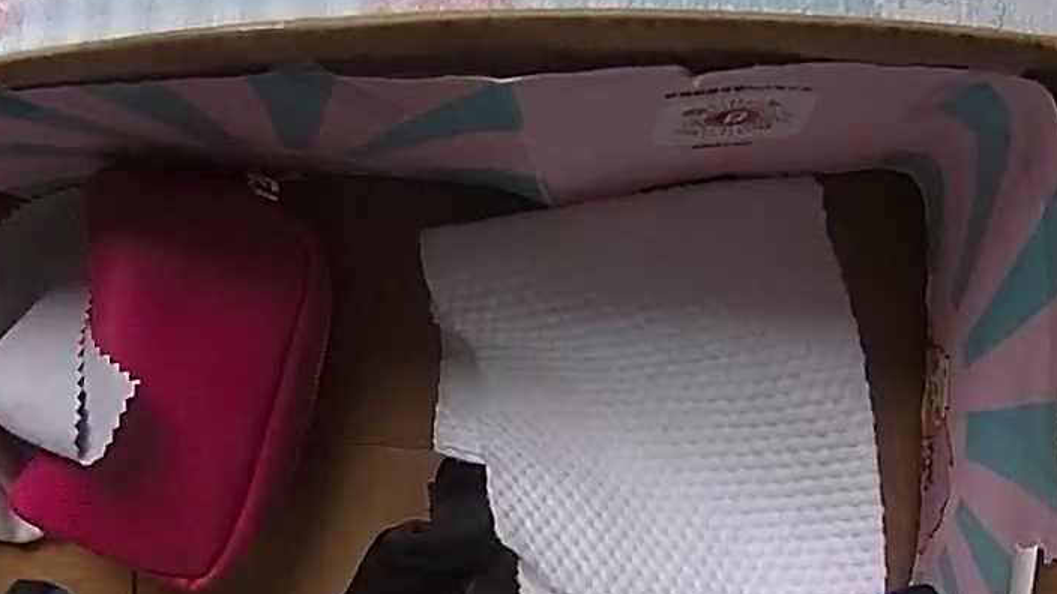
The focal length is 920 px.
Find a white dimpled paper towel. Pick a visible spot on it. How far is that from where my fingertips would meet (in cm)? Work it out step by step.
Where the fingertips would meet: at (475, 586), depth ≈ 12.9 cm
White dimpled paper towel: at (652, 366), depth ≈ 21.1 cm
Ahead = object depth - fingertip depth = 21.1 - 12.9 = 8.2 cm
Right of the fingertips ≈ 4.2 cm
Down from the fingertips ≈ -2.9 cm
Straight-line distance = sqrt(ahead^2 + right^2 + down^2) = sqrt(8.2^2 + 4.2^2 + (-2.9)^2) = 9.7 cm
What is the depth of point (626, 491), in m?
0.21
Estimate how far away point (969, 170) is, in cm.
16.7
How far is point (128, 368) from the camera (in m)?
0.20
